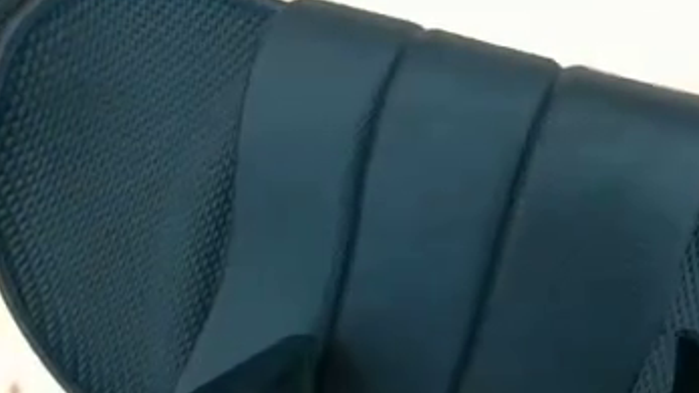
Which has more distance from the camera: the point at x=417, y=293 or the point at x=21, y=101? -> The point at x=21, y=101.
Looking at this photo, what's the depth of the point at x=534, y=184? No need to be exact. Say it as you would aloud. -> Ten centimetres.
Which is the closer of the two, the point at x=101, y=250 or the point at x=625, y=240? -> The point at x=625, y=240.
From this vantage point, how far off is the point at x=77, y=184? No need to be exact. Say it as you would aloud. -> Fifteen centimetres.
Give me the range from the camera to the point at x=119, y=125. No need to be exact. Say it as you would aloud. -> Fifteen centimetres.
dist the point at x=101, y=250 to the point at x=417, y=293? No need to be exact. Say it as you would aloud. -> Seven centimetres.
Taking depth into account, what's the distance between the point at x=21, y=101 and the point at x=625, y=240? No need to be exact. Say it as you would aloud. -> Twelve centimetres.
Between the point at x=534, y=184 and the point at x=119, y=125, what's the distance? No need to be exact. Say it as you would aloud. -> Nine centimetres.
